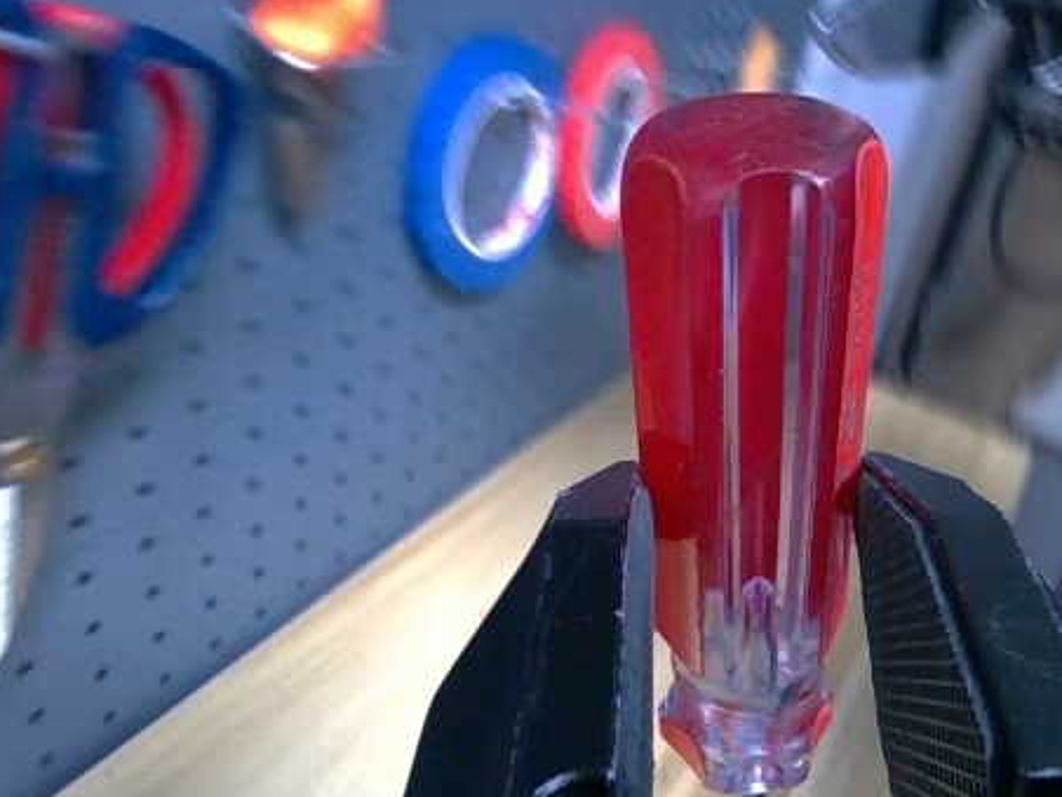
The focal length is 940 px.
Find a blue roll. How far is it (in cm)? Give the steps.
Location: (492, 76)
Edges: (474, 293), (490, 37)
Size in pixels = √((490 - 474)² + (293 - 37)²) = 256 px
Real size ≈ 11.3 cm
Depth = focal length · real size / size in pixels = 940 · 11.3 / 256 = 41.5 cm
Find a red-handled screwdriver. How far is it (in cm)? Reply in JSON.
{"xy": [753, 193], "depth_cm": 8.7}
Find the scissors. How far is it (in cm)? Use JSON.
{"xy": [43, 264], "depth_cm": 21.7}
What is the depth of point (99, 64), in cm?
20.5
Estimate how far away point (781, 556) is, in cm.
10.4
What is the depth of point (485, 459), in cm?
53.6
